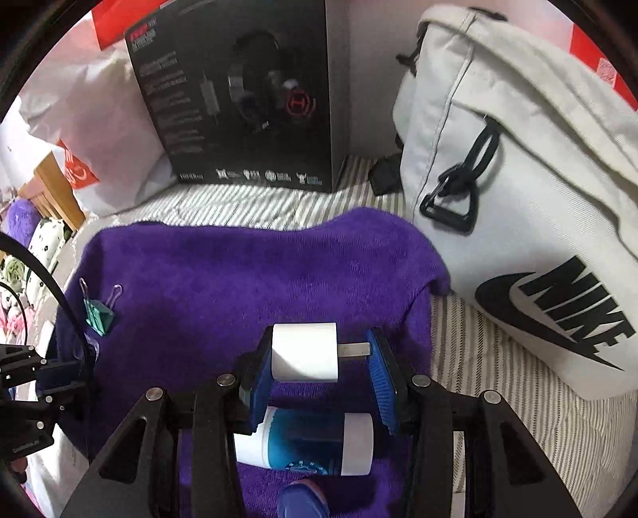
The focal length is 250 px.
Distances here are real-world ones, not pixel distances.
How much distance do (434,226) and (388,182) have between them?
0.370 ft

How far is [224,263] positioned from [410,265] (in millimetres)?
137

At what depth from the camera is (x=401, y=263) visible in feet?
0.483

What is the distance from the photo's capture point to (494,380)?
0.435 feet

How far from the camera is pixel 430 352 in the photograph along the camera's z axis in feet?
0.386

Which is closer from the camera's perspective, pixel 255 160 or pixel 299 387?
pixel 299 387

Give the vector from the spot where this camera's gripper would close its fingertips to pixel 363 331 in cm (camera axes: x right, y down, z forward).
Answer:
(2.5, 0.3, 2.7)

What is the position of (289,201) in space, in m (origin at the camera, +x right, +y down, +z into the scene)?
(-0.036, -0.072, 0.243)

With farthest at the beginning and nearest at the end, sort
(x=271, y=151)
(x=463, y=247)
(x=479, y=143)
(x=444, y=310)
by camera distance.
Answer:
(x=271, y=151) > (x=444, y=310) > (x=463, y=247) > (x=479, y=143)

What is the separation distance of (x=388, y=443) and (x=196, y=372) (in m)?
0.134

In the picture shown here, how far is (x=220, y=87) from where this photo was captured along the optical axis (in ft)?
0.516

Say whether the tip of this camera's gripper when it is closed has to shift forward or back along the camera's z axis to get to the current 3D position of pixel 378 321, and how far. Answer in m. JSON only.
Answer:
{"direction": "forward", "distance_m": 0.026}

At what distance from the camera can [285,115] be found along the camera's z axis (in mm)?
177

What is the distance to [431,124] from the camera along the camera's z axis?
0.367ft

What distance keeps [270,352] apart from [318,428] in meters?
0.044

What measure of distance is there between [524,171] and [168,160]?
1.185 ft

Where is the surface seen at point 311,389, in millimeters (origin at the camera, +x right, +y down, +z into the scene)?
(-8, 73, 139)

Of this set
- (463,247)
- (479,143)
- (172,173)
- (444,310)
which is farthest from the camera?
(172,173)

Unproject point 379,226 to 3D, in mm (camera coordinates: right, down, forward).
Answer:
(37, -30, 160)

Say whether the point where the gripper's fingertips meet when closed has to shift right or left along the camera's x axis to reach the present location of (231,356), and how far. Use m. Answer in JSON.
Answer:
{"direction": "left", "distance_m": 0.064}

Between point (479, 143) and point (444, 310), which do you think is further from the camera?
point (444, 310)

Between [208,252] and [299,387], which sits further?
[208,252]

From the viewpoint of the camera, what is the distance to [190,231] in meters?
0.175

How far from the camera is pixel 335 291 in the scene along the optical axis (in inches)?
6.65

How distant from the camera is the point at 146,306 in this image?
17.3cm

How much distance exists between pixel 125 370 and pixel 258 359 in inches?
6.12

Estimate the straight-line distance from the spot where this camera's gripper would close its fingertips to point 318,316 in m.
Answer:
0.036
